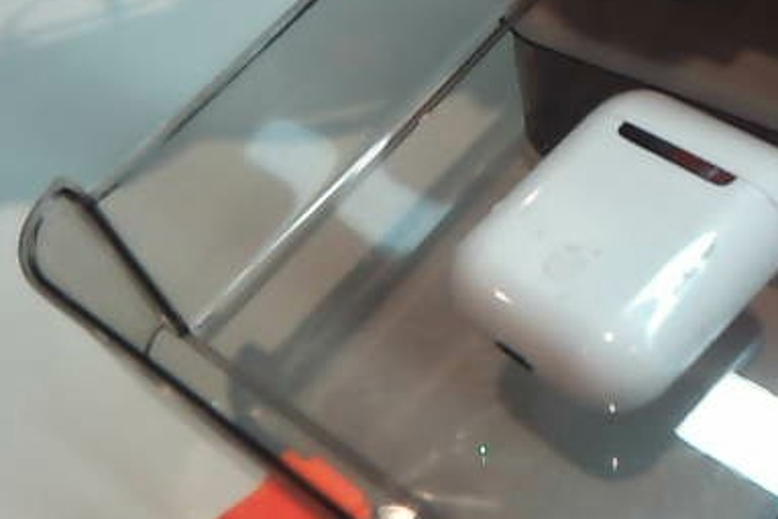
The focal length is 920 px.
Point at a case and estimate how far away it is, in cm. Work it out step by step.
Pixel: (634, 245)
Opposite edges: (522, 362), (739, 129)
Size in the image = √((739 − 522)² + (362 − 129)²) = 318 px
Actual size ≈ 5.2 cm
Depth = focal length × actual size ÷ size in the image = 920 × 5.2 ÷ 318 = 15.0 cm
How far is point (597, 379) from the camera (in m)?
0.142
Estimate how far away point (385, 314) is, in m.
0.246
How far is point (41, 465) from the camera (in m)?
0.242
